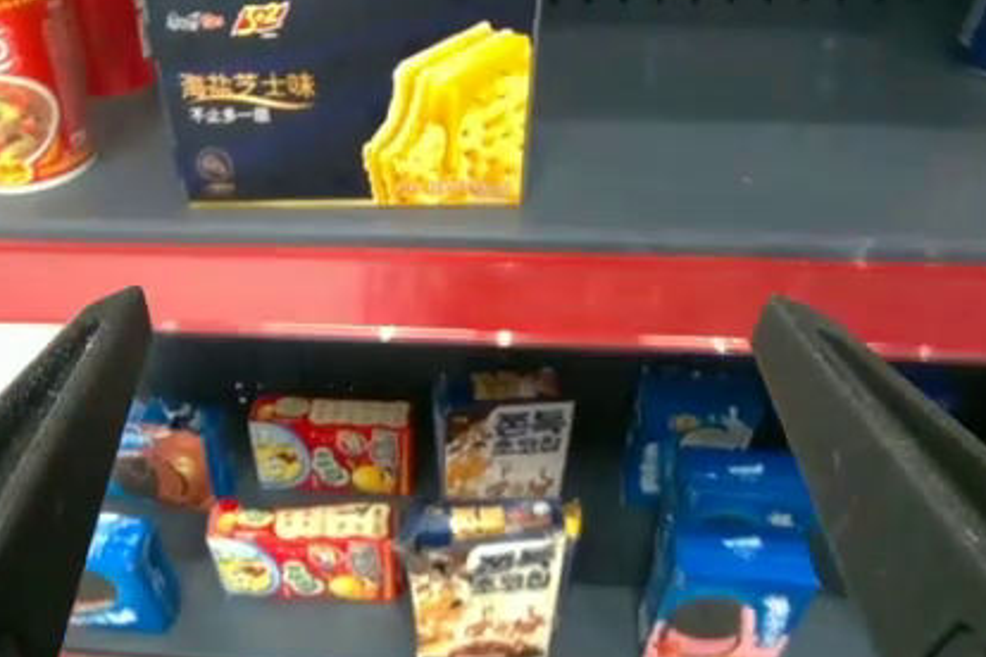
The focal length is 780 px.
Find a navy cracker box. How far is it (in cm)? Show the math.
Position in the image: (346, 58)
Edge pixels: (161, 80), (533, 76)
Apparent size = √((533 − 161)² + (80 − 76)²) = 372 px
Actual size ≈ 15.8 cm
Depth = focal length × actual size / apparent size = 780 × 15.8 / 372 = 33.1 cm
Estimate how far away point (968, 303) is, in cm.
33.0
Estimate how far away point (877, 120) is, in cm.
42.2
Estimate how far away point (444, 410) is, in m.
0.623
